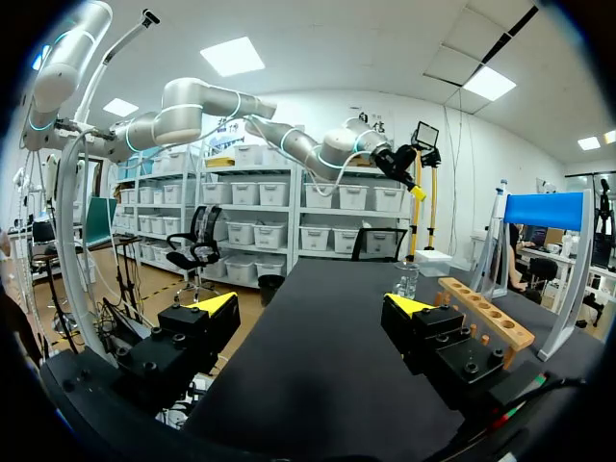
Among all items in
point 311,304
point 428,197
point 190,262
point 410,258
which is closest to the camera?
point 311,304

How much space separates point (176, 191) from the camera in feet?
6.969

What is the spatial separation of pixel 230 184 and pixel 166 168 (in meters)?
1.121

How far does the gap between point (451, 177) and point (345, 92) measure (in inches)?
72.60

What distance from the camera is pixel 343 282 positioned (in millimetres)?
552

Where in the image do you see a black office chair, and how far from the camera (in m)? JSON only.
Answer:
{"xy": [197, 245], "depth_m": 1.544}

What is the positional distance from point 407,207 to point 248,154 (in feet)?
5.914

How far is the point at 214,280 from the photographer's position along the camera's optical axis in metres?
2.162

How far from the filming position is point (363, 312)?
37.8cm

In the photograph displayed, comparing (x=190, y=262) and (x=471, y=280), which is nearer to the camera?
(x=471, y=280)

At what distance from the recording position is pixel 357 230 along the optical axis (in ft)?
6.117

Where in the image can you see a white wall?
(481, 155)

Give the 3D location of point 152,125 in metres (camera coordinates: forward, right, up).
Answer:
(0.355, -0.412, 0.258)

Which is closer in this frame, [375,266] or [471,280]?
[471,280]

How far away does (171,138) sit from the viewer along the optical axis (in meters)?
0.386

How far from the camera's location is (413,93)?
2.098 m

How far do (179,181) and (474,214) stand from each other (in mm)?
4277

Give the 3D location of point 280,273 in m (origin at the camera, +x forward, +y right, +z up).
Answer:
(2.061, -0.328, -0.504)

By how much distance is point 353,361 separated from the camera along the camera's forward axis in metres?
0.229
